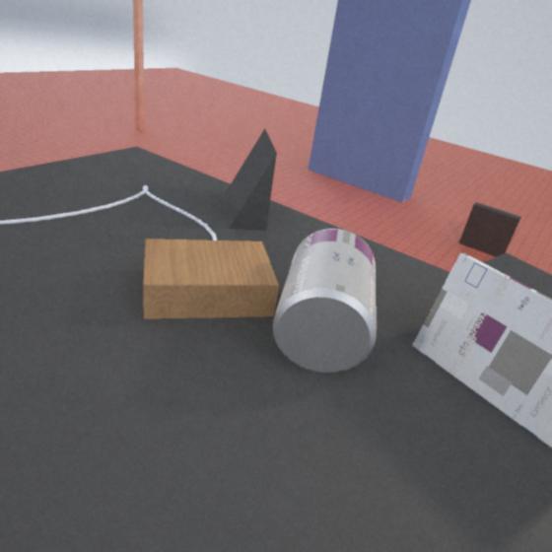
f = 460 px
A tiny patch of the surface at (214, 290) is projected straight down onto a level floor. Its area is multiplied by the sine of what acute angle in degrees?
1
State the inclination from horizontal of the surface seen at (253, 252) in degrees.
0
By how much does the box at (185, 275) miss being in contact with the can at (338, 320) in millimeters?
5
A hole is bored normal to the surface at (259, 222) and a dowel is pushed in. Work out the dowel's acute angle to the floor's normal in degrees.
90
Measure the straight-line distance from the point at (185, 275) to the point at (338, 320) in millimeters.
134
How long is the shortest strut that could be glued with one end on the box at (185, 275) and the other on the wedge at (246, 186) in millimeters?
94
